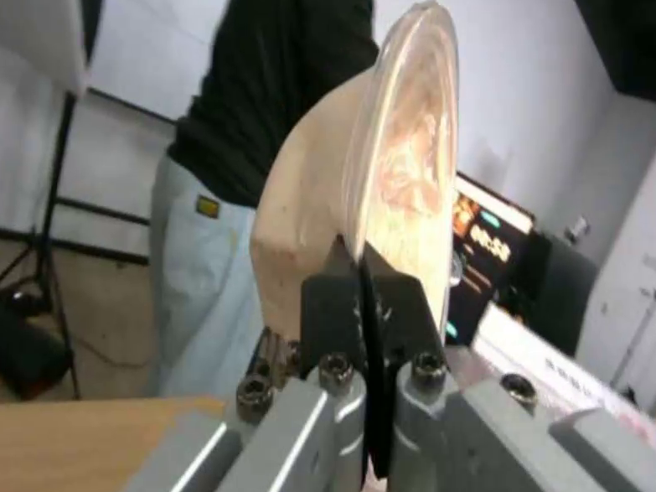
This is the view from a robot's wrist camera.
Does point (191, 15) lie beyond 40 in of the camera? Yep.
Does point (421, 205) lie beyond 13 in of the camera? Nope.
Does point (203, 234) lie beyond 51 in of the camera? Nope.
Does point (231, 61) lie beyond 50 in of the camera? Nope.
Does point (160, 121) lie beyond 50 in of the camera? Yep.
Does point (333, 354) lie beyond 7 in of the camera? Nope.
